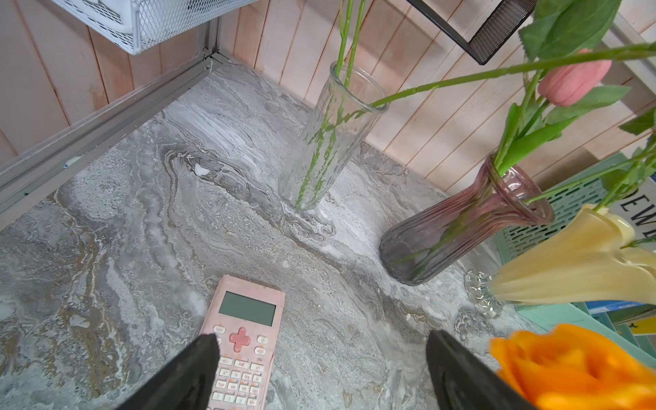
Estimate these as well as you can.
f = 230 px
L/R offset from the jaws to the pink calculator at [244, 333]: Left by 8.2 centimetres
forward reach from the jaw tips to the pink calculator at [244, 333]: 9.9 centimetres
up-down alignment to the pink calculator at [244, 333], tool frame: Down by 13.1 centimetres
